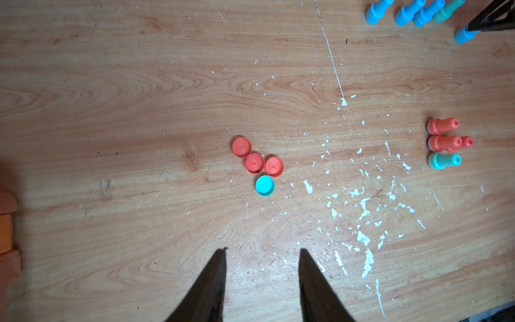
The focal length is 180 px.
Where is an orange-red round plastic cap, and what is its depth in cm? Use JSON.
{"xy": [242, 146], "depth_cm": 24.8}
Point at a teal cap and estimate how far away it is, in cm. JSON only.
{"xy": [265, 185], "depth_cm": 24.6}
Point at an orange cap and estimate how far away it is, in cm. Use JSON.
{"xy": [274, 167], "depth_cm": 25.2}
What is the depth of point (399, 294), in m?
0.270
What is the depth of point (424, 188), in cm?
29.9
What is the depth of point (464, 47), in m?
0.351
